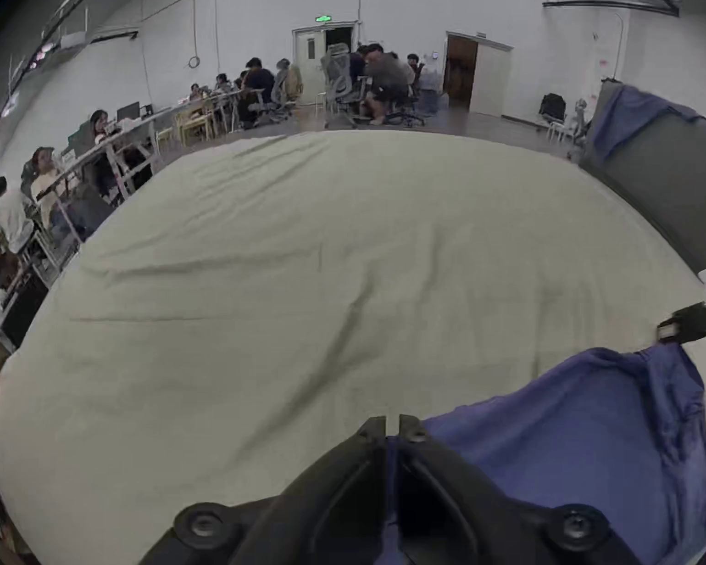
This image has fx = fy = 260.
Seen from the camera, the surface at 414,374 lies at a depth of 24.5 cm.
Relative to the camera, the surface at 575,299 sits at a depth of 29.8 cm.
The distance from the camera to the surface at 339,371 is 25.3 cm.
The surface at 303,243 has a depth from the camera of 40.9 cm.
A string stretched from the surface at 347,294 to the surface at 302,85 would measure 601.3 cm.
